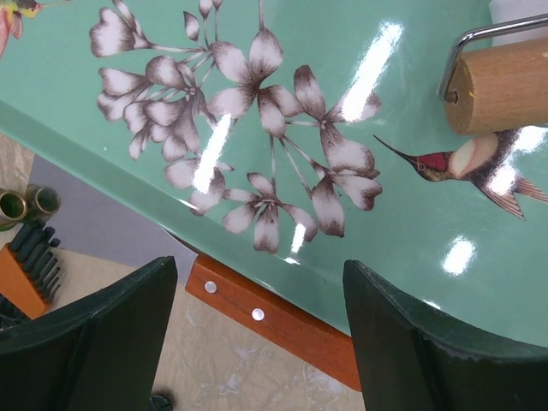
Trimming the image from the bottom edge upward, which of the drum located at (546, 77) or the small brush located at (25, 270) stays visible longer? The drum.
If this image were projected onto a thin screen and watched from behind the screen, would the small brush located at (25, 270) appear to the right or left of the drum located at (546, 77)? Right.
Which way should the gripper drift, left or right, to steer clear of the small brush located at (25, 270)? Right.
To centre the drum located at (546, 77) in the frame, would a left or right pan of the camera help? Right.
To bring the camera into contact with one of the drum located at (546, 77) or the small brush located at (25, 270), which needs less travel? The drum.
